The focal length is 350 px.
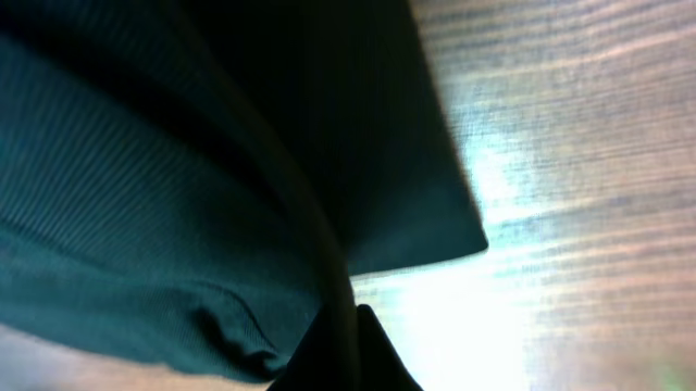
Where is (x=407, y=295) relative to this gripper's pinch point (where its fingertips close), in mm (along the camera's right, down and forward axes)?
(30, 13, 72)

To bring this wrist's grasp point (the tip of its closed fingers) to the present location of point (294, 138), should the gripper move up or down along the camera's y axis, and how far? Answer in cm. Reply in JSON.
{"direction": "up", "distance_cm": 5.4}

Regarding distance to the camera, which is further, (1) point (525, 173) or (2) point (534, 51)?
(1) point (525, 173)

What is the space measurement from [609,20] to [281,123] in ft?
0.326

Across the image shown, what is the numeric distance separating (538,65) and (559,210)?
55mm

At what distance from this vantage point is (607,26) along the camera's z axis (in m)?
0.095

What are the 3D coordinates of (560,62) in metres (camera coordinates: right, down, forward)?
(0.063, -0.038, 0.102)

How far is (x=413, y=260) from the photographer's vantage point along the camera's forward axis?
0.493 ft

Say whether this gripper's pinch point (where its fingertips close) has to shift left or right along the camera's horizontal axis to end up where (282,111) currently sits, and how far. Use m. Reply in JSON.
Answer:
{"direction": "left", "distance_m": 0.021}

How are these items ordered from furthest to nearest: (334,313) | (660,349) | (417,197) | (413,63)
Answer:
1. (660,349)
2. (417,197)
3. (413,63)
4. (334,313)

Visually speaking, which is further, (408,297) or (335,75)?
(408,297)

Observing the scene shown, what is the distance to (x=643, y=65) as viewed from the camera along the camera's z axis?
0.326 ft

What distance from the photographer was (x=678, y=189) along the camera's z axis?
118 mm

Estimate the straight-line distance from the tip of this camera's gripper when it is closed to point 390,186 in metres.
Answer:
0.053

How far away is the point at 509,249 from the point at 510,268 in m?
0.011

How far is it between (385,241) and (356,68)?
0.068 metres

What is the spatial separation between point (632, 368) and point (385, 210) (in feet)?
0.501

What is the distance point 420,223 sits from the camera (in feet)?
0.450

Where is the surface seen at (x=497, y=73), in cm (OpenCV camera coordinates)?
(4.6, -3.7, 10.7)

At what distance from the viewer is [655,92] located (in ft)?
0.336

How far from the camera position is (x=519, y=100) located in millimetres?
110

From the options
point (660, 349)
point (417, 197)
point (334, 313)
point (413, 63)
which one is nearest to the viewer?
point (334, 313)

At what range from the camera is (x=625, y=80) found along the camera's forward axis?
0.335ft

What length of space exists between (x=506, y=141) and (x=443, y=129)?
2.2cm

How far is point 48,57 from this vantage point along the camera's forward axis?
0.104 metres

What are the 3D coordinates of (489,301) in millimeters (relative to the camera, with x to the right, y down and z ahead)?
(66, 49, 161)

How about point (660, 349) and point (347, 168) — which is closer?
point (347, 168)
